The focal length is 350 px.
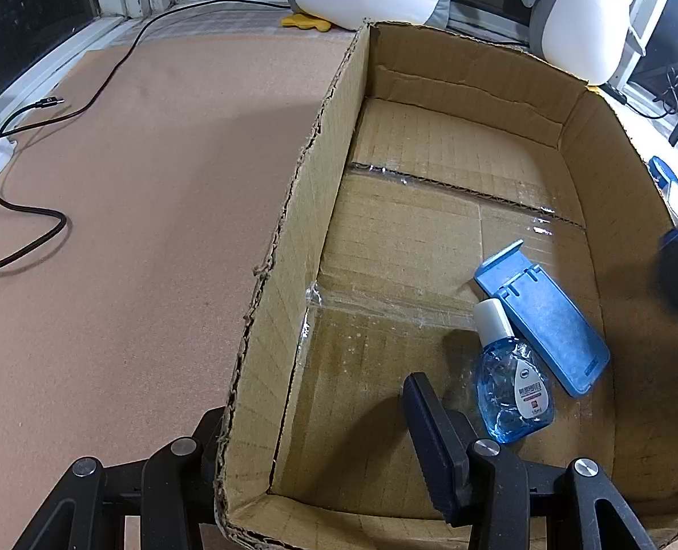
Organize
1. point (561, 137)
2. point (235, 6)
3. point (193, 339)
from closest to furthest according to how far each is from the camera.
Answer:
point (193, 339) < point (561, 137) < point (235, 6)

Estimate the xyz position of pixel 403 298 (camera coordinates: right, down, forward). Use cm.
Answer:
(2.8, 1.0, 14.9)

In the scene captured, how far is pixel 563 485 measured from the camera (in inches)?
2.44

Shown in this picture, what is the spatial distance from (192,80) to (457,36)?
210mm

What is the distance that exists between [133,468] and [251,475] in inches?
1.28

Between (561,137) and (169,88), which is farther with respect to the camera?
(169,88)

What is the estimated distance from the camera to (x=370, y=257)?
0.158 metres

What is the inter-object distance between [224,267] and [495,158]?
6.94 inches

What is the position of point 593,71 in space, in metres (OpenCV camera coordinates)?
(0.313, -0.253, 0.291)

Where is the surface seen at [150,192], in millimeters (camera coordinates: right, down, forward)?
(-108, -48, 177)

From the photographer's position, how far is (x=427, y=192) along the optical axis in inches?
7.18

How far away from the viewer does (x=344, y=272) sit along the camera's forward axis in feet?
0.503

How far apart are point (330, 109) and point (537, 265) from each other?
124 mm

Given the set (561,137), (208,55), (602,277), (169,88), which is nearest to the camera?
(602,277)

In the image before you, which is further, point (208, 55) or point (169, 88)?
point (208, 55)

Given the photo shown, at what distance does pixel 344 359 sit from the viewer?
13.3 centimetres

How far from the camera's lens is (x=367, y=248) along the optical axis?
16.1 cm

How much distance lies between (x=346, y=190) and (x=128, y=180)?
0.437 feet

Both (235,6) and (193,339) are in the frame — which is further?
(235,6)

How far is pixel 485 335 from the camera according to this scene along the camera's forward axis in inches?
5.03

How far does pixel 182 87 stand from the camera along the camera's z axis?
0.781 feet

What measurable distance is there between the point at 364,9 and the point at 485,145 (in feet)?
0.687

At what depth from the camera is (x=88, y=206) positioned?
171 mm
